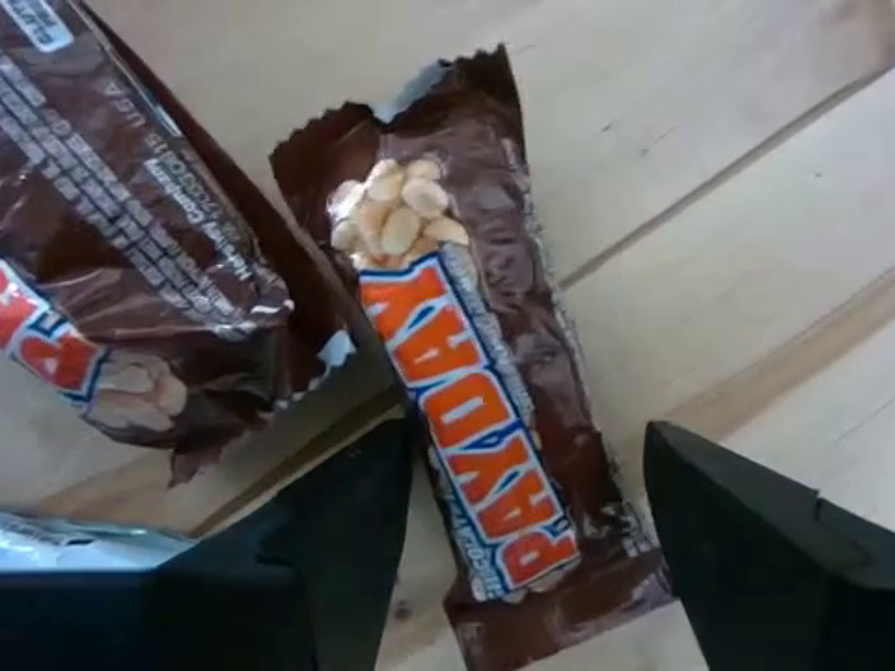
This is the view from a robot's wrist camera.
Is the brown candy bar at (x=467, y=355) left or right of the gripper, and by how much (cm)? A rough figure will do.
1 centimeter left
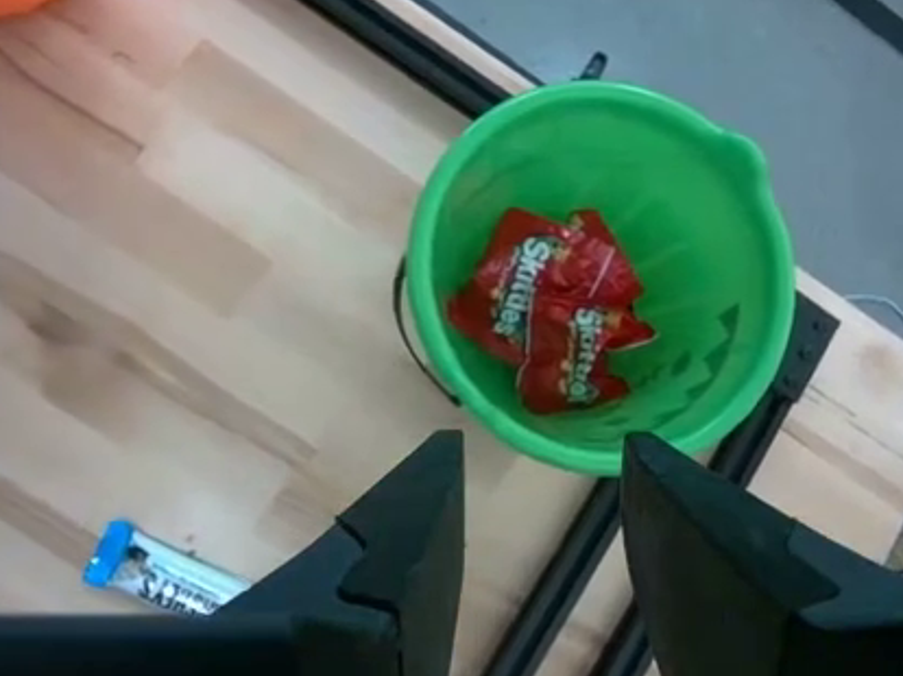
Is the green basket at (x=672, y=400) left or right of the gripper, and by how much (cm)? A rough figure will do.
8 centimeters right
